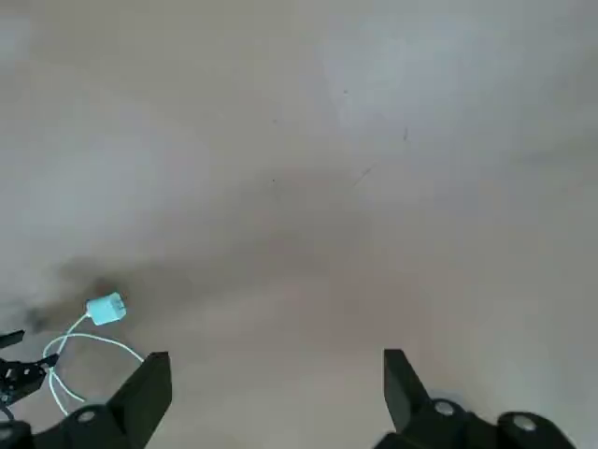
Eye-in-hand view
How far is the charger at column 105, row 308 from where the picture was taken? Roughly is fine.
Around 57 cm
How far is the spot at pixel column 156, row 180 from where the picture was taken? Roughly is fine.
Around 54 cm
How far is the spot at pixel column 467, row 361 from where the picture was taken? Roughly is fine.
Around 57 cm
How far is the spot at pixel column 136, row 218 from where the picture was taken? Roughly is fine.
Around 56 cm
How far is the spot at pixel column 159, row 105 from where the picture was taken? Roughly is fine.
Around 51 cm
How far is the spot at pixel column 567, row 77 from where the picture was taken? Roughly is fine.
Around 45 cm
